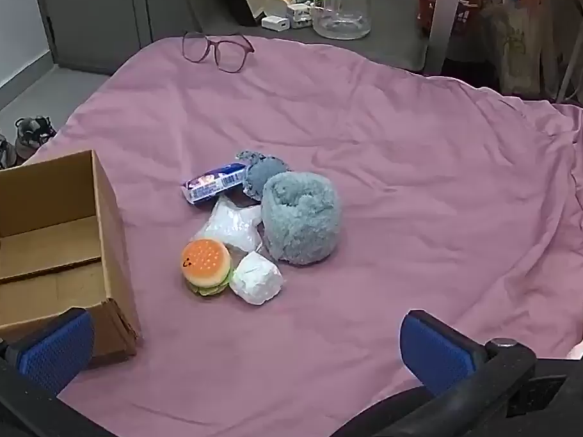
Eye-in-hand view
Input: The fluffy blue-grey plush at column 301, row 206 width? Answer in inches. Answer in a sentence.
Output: Edge to edge, the fluffy blue-grey plush at column 301, row 206 spans 3.0 in.
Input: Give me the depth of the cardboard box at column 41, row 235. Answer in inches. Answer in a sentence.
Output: In this image, the depth of the cardboard box at column 41, row 235 is roughly 20.6 in.
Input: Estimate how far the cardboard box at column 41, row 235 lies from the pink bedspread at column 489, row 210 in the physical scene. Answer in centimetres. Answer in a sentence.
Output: The actual distance between the pink bedspread at column 489, row 210 and the cardboard box at column 41, row 235 is close to 52.5 cm.
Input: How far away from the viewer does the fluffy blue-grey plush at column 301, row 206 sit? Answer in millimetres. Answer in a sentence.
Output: From the viewpoint of this photo, the fluffy blue-grey plush at column 301, row 206 is 454 mm away.
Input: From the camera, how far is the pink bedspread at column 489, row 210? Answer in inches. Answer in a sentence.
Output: From where the picture was taken, the pink bedspread at column 489, row 210 is about 20.0 in away.
